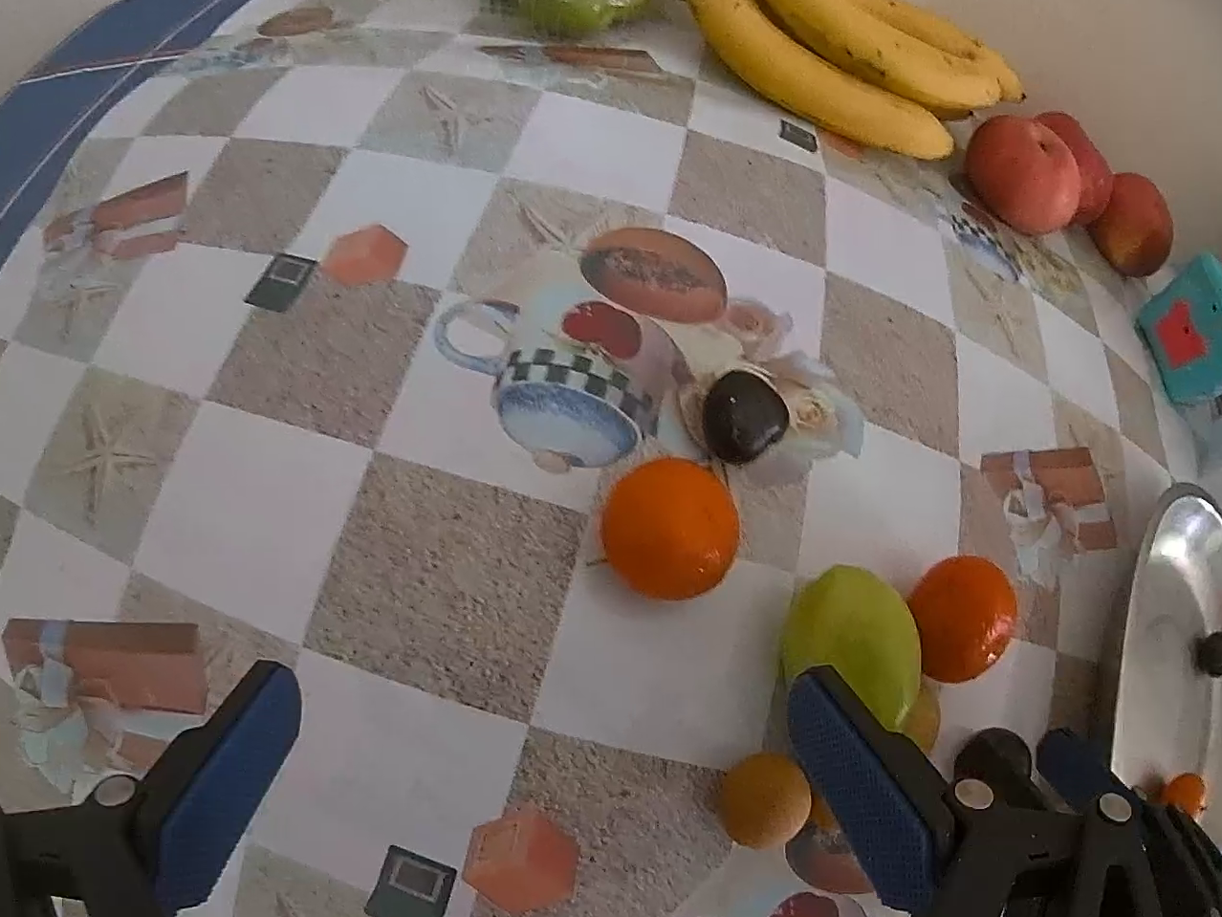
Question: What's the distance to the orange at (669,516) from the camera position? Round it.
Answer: 14 cm

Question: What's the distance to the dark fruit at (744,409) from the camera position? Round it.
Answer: 16 cm

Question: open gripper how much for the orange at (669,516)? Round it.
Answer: 4 cm

